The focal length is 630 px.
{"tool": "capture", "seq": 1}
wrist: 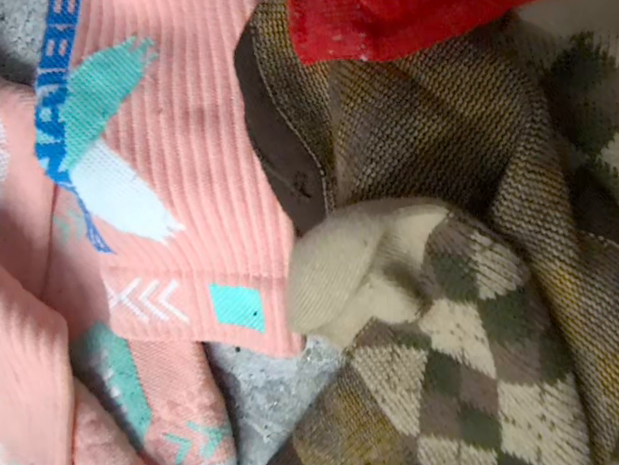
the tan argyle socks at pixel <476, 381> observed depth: 167 millimetres
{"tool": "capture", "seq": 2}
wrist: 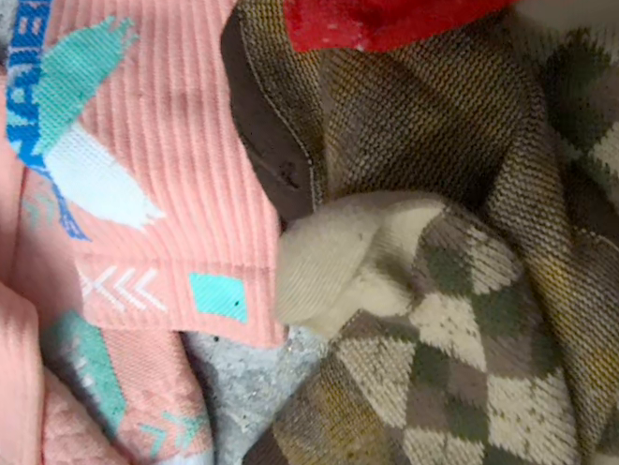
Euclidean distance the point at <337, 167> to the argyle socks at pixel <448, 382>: 63 millimetres
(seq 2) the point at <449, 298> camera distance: 153 millimetres
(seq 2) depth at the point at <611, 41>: 143 millimetres
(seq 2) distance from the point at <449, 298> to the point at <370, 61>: 60 millimetres
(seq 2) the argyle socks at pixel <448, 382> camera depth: 174 millimetres
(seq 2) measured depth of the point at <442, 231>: 143 millimetres
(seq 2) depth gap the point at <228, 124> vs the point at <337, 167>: 37 millimetres
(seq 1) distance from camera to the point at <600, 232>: 151 millimetres
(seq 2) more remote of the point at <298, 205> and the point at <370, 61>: the point at <298, 205>
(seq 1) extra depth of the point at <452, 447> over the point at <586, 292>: 32 millimetres
